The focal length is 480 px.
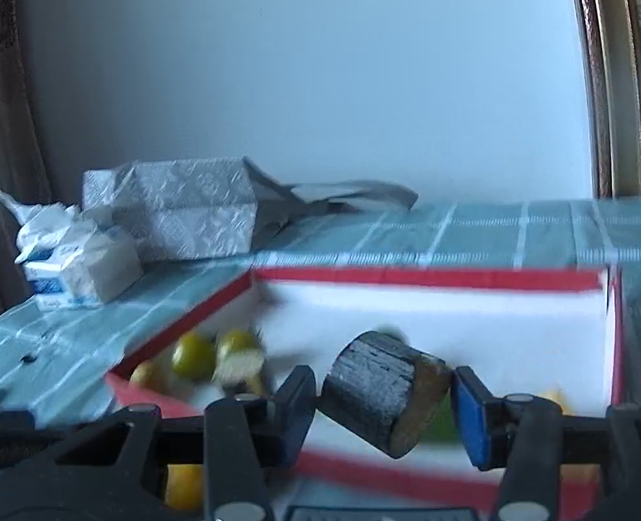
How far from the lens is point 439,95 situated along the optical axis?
2.312 ft

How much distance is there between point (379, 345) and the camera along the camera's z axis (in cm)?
13.5

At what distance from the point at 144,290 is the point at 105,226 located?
0.340 ft

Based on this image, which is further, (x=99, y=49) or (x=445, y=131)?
(x=99, y=49)

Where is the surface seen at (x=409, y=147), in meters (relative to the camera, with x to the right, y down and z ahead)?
(0.142, -0.183, 0.758)

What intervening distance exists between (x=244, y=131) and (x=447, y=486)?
79.4 centimetres

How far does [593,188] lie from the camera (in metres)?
0.58

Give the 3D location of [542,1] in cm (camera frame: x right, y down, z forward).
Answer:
(31.1, -38.0, 57.8)

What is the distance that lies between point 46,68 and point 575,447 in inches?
51.88

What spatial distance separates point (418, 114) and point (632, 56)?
34.5 centimetres

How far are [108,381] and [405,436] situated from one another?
254 millimetres

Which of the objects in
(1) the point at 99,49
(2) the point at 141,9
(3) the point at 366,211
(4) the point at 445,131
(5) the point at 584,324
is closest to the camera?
(5) the point at 584,324

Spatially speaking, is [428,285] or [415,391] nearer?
[415,391]

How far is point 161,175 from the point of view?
59.8 centimetres

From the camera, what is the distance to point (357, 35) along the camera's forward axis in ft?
2.36

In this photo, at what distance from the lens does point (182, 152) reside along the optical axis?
949mm

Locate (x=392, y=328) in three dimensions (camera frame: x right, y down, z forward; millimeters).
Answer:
(53, 50, 354)

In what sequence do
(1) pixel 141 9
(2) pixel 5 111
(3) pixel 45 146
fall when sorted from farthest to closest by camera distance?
(3) pixel 45 146 → (2) pixel 5 111 → (1) pixel 141 9

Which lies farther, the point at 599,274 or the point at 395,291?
the point at 395,291

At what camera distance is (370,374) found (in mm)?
127

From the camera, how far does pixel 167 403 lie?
250 mm

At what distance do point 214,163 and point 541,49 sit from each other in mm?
487

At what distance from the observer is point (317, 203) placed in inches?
28.37
